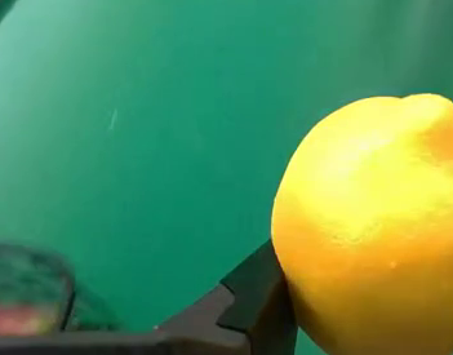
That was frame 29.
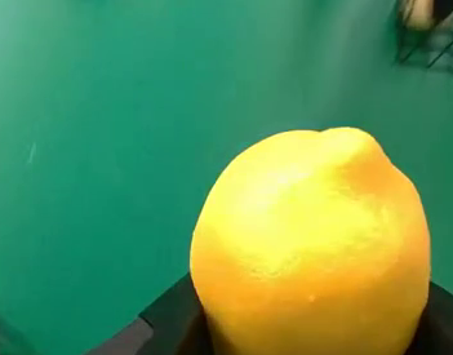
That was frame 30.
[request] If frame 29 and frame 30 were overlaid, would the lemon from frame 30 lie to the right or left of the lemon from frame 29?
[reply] left
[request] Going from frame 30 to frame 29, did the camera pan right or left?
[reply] left
